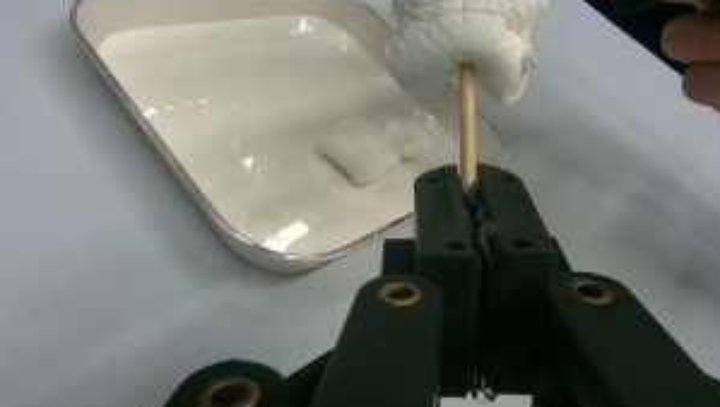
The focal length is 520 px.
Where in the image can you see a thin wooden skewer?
[463,133]

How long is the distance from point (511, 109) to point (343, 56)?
10.9 centimetres

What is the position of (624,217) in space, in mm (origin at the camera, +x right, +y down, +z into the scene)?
(151, 8, 283)

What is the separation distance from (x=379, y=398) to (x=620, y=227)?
10.28 inches

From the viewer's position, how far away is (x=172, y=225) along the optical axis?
7.18 inches

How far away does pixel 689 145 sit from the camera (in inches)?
14.98

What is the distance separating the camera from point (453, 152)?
0.858 ft

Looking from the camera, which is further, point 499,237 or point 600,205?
point 600,205

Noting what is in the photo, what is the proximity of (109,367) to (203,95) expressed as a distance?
4.66 inches

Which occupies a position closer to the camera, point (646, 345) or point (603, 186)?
point (646, 345)

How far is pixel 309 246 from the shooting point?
19.4 centimetres

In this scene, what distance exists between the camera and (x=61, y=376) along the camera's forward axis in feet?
0.468

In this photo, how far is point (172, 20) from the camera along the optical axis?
24.6 cm

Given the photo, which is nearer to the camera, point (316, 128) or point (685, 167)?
point (316, 128)

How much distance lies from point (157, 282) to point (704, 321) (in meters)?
0.252

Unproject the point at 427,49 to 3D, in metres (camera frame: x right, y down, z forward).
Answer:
(0.018, -0.041, 0.138)

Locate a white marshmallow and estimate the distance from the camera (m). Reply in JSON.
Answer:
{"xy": [463, 18], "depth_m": 0.129}

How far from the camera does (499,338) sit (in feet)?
0.264

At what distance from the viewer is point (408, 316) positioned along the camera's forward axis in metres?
0.069
